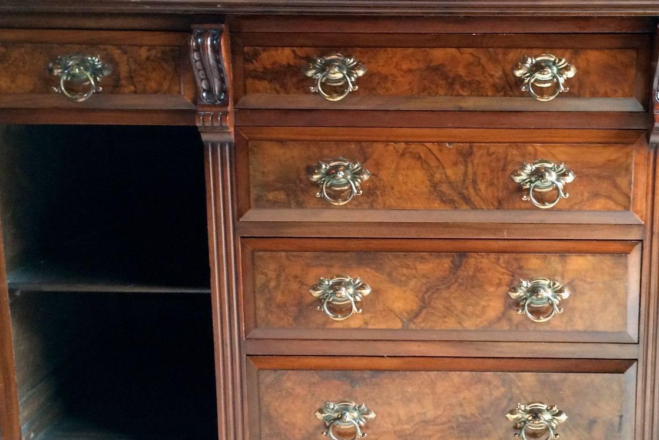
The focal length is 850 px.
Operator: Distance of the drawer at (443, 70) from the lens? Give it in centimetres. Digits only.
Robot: 119.9
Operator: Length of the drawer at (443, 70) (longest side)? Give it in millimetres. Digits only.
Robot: 578
